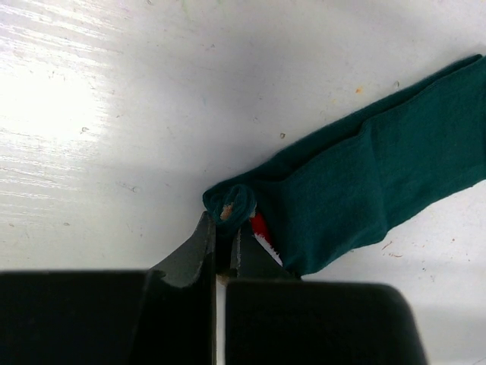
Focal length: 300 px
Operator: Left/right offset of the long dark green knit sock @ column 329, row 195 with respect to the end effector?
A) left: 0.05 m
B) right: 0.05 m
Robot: B)
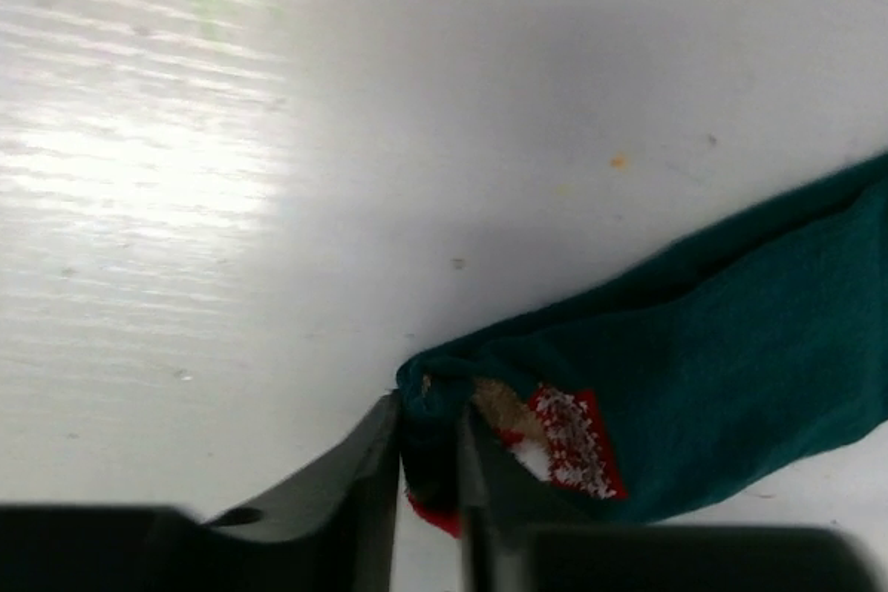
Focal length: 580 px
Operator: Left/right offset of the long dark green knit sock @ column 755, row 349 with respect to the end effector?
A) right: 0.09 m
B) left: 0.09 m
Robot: A)
